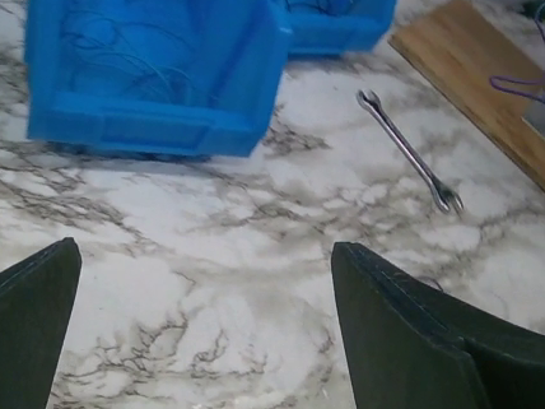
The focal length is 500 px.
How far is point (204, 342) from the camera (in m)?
0.302
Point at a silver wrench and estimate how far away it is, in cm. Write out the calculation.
Position in the image: (446, 196)
Edges: (359, 91), (457, 212)
Apparent size = √((457 - 359)² + (212 - 91)²) = 156 px
Actual size ≈ 14.9 cm
Distance from the camera = focal length · actual size / apparent size = 500 · 14.9 / 156 = 47.8 cm
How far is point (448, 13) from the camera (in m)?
0.663
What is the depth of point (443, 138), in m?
0.522
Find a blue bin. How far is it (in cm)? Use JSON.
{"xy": [159, 33], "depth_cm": 42.7}
